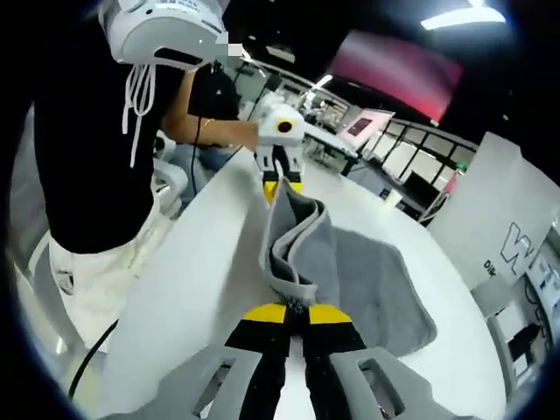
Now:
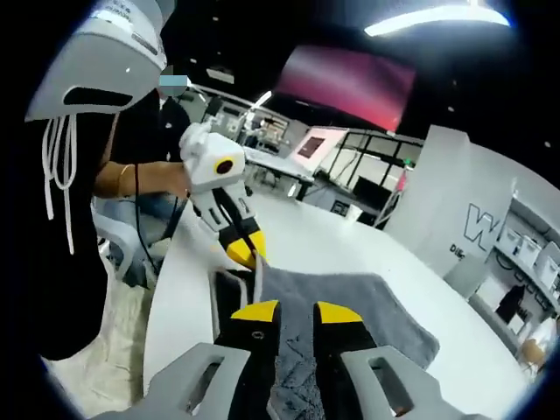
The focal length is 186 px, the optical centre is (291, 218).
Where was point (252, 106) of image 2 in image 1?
[313, 86]
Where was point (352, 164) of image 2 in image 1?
[407, 158]
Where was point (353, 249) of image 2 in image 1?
[382, 226]
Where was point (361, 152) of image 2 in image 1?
[417, 148]
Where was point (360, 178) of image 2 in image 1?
[413, 173]
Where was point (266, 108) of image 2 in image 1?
[327, 89]
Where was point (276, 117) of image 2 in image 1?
[337, 100]
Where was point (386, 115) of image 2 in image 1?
[431, 105]
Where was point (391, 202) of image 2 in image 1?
[438, 202]
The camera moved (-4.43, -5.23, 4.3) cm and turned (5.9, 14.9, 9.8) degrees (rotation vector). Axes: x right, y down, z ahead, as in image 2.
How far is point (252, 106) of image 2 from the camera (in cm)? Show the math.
Same point in image 1: (313, 86)
Lens distortion: too large to triangulate
Depth ≈ 450.6 cm
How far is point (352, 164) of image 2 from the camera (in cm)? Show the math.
Same point in image 1: (407, 158)
Lens distortion: too large to triangulate
Depth ≈ 438.6 cm
